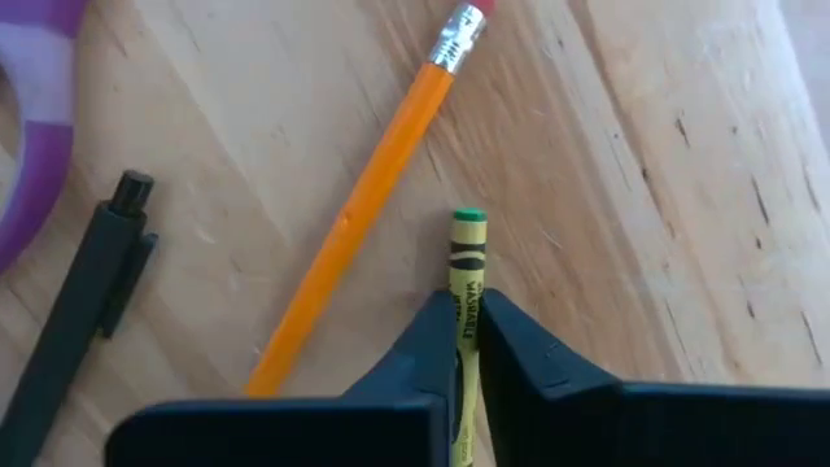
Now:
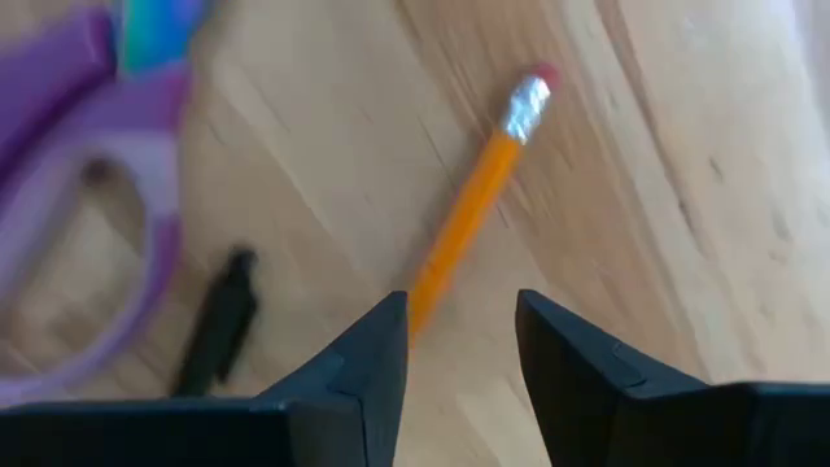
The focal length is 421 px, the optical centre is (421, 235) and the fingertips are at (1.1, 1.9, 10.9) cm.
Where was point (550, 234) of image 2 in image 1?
[489, 192]
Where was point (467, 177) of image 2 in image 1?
[394, 111]
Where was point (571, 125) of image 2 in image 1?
[512, 64]
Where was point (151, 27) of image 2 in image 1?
out of view
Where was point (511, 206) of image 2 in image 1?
[444, 155]
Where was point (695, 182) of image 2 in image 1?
[657, 144]
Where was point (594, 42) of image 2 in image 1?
out of view
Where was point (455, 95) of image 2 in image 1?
[383, 25]
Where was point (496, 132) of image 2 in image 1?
[425, 64]
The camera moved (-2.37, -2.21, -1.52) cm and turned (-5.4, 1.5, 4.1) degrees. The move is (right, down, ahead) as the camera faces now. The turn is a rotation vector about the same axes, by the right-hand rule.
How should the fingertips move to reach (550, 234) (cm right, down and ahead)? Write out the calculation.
Match in image 1: (489, 192)
Lens distortion: small
Without the rotation = (489, 192) rotated by (5.4, -1.5, -4.1) degrees = (474, 147)
Shift in y = 147 − 234 = -87 px
Pixels from centre = 147 − 235 = -88 px
Depth = (focal length × move down − pixels from centre × move ahead) / shift = (421 × (-2.21) − (-88) × (-1.52)) / (-87) = (-930.41 − 133.76) / (-87) = -1064.17 / (-87) = 12.2 cm
Right of the camera = (x − centre x) × depth / focal length = (550 − 421) × 12.2 / 421 = 3.7 cm
Down from the camera = (y − centre y) × depth / focal length = (234 − 235) × 12.2 / 421 = 0.0 cm
Offset = (right, down, depth) − fingertips = (3.7, 0.0, 12.2) − (1.1, 1.9, 10.9) = (2.6, -1.9, 1.3) cm
Would closing now pinch that exact spot? no
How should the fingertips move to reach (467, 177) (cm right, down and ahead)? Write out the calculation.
Match in image 1: (394, 111)
Lens distortion: small
Without the rotation = (394, 111) rotated by (5.4, -1.5, -4.1) degrees = (371, 69)
Shift in y = 69 − 177 = -108 px
Pixels from centre = 69 − 235 = -166 px
Depth = (focal length × move down − pixels from centre × move ahead) / shift = (421 × (-2.21) − (-166) × (-1.52)) / (-108) = (-930.41 − 252.32) / (-108) = -1182.73 / (-108) = 11.0 cm
Right of the camera = (x − centre x) × depth / focal length = (467 − 421) × 11.0 / 421 = 1.2 cm
Down from the camera = (y − centre y) × depth / focal length = (177 − 235) × 11.0 / 421 = -1.5 cm
Offset = (right, down, depth) − fingertips = (1.2, -1.5, 11.0) − (1.1, 1.9, 10.9) = (0.1, -3.4, 0.1) cm
Would closing now pinch that exact spot? no
